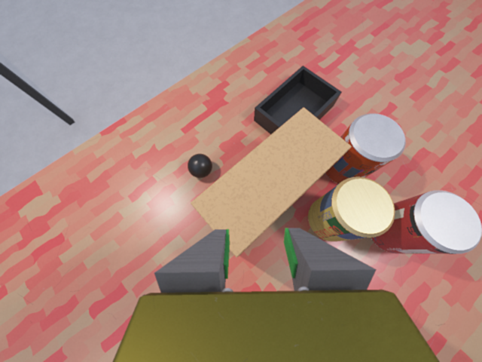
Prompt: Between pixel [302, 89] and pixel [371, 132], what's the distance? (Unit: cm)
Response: 20.2 centimetres

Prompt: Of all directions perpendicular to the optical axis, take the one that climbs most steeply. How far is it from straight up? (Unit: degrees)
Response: 71 degrees

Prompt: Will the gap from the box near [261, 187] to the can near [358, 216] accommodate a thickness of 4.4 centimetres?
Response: no

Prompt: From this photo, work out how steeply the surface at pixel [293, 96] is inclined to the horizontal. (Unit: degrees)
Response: 0 degrees

